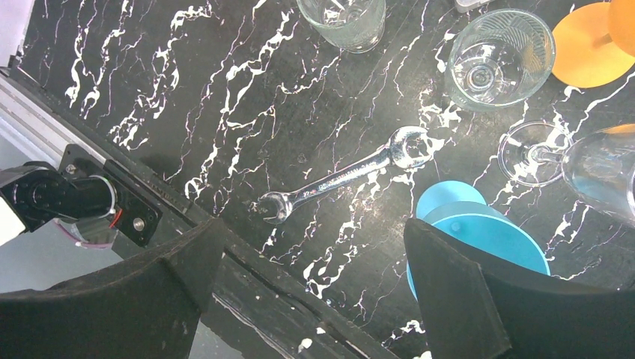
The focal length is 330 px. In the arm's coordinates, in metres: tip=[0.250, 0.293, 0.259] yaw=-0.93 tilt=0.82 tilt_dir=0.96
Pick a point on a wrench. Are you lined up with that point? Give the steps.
Wrench: pixel (391, 155)
Going straight down, the gripper lands at: (379, 177)
Error right in the image: about 0.013 m
Error up in the image: about 0.025 m
Image right, in the arm's axes = (cos(yaw), sin(yaw)) = (cos(-0.93), sin(-0.93)) = (0.598, -0.802)
Image up, in the arm's axes = (-sin(yaw), cos(yaw)) = (0.802, 0.598)
Move = error right * image right + error up * image up = 0.013 * (0.598, -0.802) + 0.025 * (0.802, 0.598) = (0.028, 0.005) m
Goal = tip + move = (0.250, 0.293) + (0.028, 0.005) = (0.278, 0.298) m
Length of the move = sqrt(0.028^2 + 0.005^2) = 0.028 m
Lined up (within 0.02 m)? 0.028 >= 0.02, so no
